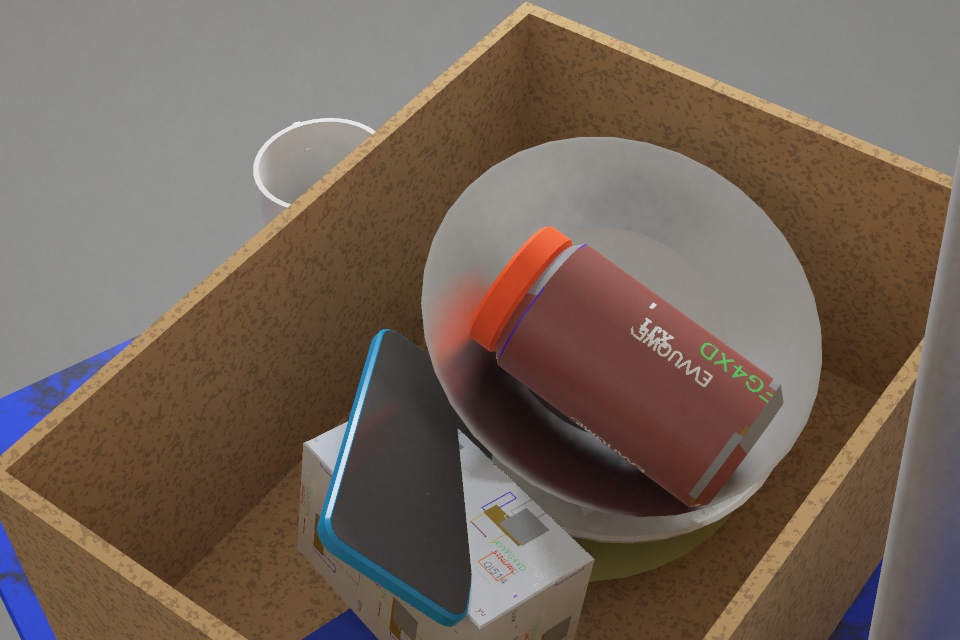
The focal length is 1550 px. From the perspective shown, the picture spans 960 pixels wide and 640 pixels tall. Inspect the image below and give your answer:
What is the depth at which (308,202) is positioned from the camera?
0.766 meters

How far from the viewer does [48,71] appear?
2297 millimetres

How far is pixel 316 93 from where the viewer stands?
2.236 m

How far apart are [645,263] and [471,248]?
0.304ft

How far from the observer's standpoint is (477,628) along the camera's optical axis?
64.5cm

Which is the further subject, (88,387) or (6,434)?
(6,434)

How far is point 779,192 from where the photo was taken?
0.828 meters

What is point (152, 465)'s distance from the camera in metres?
0.752

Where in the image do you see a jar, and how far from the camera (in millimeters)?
(625, 365), 677 millimeters

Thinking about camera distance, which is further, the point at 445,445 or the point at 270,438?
the point at 270,438

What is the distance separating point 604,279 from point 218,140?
5.121ft

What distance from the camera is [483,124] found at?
0.874m

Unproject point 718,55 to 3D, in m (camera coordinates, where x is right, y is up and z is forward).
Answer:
(0.347, 0.385, 2.255)

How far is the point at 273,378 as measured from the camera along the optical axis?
808 mm

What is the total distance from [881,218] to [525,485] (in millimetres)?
232

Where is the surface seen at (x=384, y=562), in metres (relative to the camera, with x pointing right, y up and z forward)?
(-0.039, -0.099, 0.631)

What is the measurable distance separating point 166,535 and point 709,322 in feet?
0.969

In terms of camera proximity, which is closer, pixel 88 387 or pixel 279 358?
pixel 88 387
